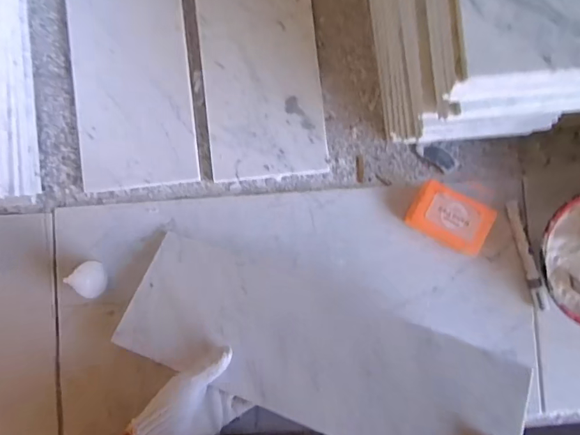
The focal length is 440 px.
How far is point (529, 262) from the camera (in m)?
0.554
